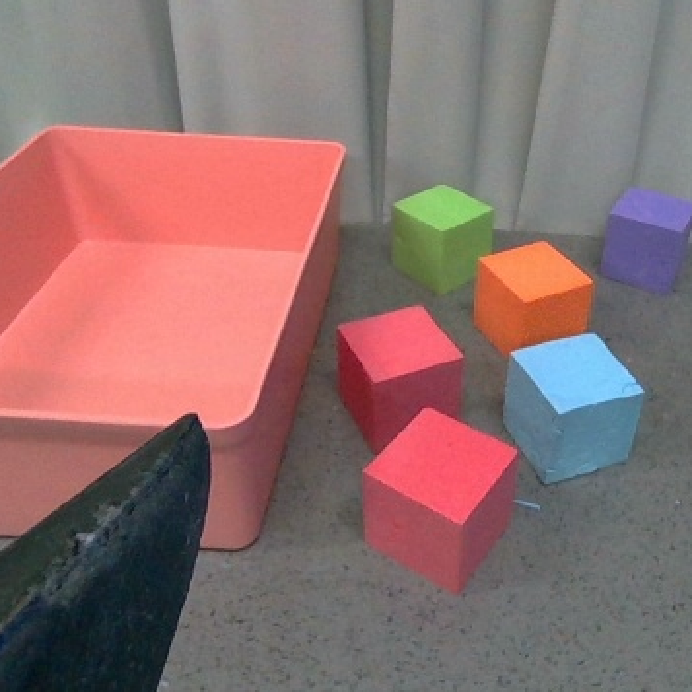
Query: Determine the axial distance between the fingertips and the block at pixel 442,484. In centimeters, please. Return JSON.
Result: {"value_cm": 21.0}
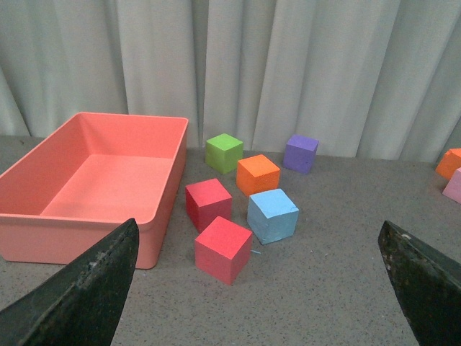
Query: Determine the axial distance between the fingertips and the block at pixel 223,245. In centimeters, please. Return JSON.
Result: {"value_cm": 20.9}
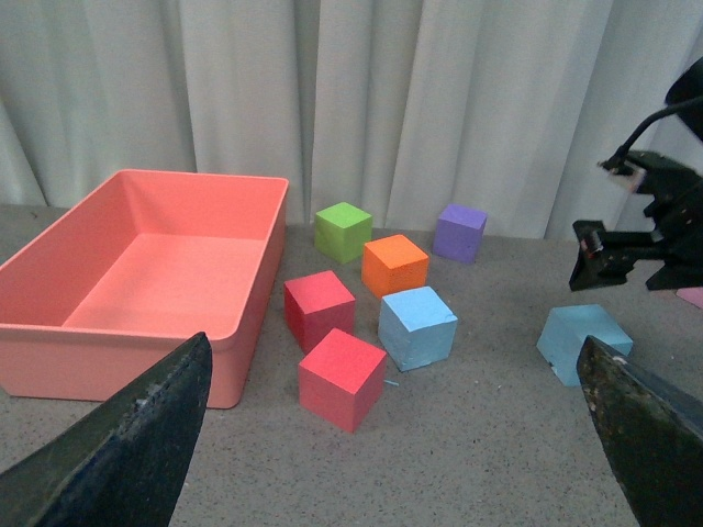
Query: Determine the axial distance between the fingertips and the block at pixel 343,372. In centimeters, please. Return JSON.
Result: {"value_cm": 20.9}
